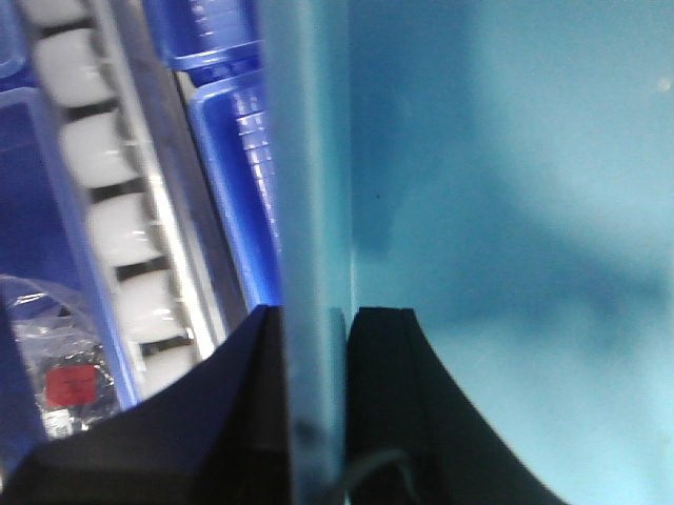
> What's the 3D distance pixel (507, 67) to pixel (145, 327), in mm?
178 mm.
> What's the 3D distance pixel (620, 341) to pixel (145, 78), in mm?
214 mm.
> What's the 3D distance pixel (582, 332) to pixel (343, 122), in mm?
99 mm.
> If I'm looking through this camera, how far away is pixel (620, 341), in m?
0.16 m.
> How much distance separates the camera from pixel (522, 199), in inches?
6 in.
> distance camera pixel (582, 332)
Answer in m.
0.16 m.
